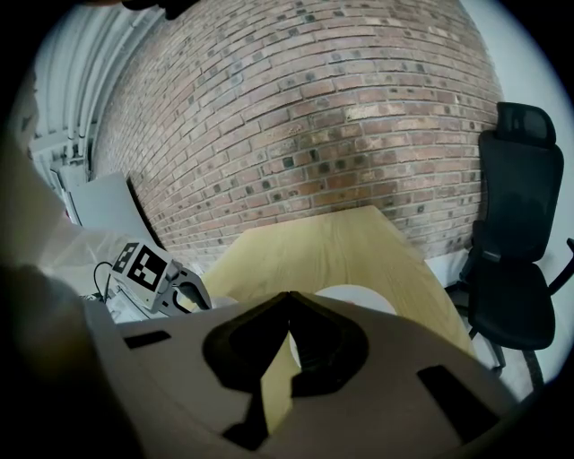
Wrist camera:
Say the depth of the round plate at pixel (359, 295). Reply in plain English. The round plate at pixel (359, 295) sits about 192 mm away.
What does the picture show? A fisheye view past a gripper's black fingers shows a light wooden table with a white round object on it, a brick wall behind, a black office chair on the right and a device with black-and-white markers on the left.
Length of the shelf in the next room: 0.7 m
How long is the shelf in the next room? The shelf in the next room is 0.7 m long.
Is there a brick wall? Yes, behind the table.
